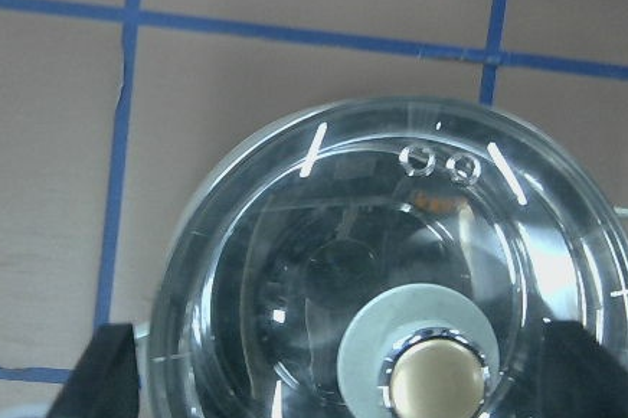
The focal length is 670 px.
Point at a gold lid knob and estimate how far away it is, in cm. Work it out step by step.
Pixel: (438, 382)
Edges: (386, 388), (484, 388)
Apparent size = 484 - 386 = 98 px
True size ≈ 3.9 cm
Depth = focal length × true size / apparent size = 670 × 3.9 / 98 = 26.7 cm
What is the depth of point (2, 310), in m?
0.441
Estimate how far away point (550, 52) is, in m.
0.459
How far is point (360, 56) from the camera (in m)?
0.450
